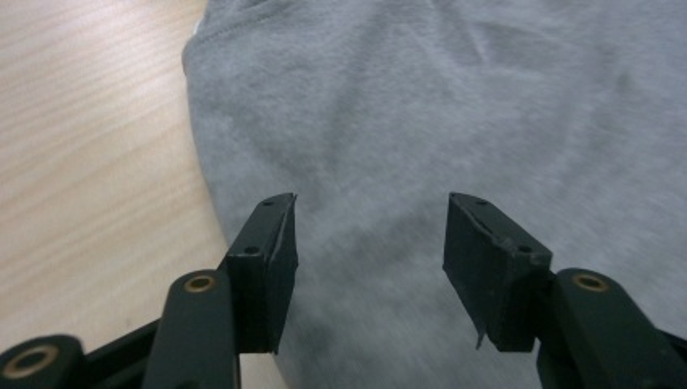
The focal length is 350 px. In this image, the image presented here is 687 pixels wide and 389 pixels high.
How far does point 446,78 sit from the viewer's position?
17.8 centimetres

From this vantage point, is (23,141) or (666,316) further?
(23,141)

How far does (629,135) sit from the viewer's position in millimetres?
162

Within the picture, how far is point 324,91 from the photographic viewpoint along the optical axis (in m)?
0.17

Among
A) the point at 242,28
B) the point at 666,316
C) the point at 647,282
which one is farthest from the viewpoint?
the point at 242,28

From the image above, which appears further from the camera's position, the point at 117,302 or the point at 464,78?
the point at 464,78

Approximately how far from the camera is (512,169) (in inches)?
5.98

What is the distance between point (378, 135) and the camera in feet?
0.43

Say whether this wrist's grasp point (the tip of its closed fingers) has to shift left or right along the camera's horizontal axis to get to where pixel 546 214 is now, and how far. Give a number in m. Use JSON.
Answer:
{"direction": "right", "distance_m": 0.073}

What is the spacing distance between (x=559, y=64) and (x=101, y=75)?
238 mm

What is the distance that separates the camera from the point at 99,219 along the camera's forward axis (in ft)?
0.45

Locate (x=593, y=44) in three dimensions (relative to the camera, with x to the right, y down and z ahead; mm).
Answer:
(139, -83, 193)

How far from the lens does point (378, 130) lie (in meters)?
0.13

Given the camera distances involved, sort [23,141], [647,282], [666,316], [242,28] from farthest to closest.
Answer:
[242,28] → [23,141] → [647,282] → [666,316]

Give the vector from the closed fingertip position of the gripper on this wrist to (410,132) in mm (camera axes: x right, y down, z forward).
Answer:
(16, -31, 18)

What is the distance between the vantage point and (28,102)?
168 millimetres

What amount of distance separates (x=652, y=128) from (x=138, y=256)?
23.1 cm

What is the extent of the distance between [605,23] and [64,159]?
291 millimetres

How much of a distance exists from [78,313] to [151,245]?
31 mm

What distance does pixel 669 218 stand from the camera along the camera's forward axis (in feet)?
0.47

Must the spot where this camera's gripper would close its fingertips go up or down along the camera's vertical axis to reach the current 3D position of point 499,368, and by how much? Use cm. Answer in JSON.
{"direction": "down", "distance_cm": 3.5}

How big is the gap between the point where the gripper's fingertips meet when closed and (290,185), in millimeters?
30

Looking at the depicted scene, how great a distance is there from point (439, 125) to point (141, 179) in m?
0.13

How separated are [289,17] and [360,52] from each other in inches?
1.90

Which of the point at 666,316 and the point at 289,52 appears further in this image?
the point at 289,52

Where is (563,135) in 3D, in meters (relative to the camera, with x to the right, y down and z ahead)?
(0.101, -0.028, 0.161)

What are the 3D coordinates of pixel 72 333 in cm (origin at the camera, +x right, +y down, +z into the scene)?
(-9.2, 4.7, 11.8)
